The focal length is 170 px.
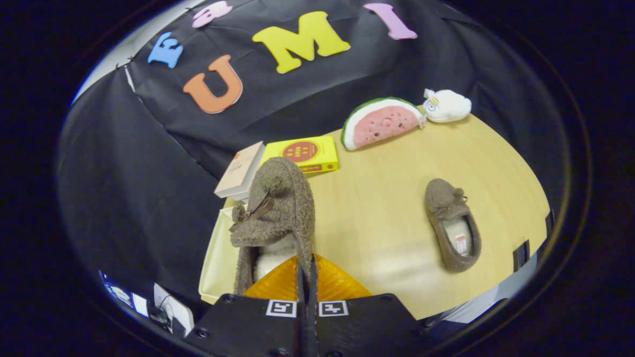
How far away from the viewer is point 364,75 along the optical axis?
62.6 cm

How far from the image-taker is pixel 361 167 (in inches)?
20.26

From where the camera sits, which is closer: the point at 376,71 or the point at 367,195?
the point at 367,195

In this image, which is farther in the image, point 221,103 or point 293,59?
point 221,103

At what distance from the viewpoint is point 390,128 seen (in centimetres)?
49.8

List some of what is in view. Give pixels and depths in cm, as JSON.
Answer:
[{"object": "open storage box", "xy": [216, 256], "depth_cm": 31.7}, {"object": "table", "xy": [384, 197], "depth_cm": 40.7}]

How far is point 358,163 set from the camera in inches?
20.93

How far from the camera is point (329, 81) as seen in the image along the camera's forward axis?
65.8 centimetres

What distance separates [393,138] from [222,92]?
0.84 m

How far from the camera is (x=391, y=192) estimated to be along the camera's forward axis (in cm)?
40.7

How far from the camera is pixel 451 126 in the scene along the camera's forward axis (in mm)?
470

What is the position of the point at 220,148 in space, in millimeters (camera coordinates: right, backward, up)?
(-572, -896, 205)

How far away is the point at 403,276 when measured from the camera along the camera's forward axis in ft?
0.80

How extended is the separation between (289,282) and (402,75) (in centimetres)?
92.1

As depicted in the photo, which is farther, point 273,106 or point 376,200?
point 273,106

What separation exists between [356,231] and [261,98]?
76.7 cm

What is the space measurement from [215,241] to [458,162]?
0.69m

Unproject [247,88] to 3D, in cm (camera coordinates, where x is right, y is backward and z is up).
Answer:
(-33.5, -67.4, 50.3)
